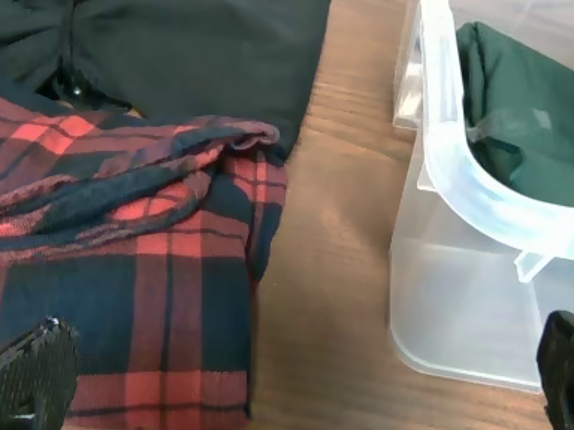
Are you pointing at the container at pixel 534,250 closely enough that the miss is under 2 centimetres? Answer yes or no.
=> no
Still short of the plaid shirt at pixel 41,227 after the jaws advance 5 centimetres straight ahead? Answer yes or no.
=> yes
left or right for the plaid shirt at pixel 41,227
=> Left, judging by the image.
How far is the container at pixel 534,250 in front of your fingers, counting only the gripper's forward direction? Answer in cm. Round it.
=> The container at pixel 534,250: 2 centimetres.
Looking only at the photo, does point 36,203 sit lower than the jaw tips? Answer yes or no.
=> No.
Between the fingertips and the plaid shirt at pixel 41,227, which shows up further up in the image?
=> In the image, the plaid shirt at pixel 41,227 appears further up.
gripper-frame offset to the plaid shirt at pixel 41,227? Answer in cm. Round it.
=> Move the gripper 11 centimetres to the left, 4 centimetres down and 10 centimetres forward.
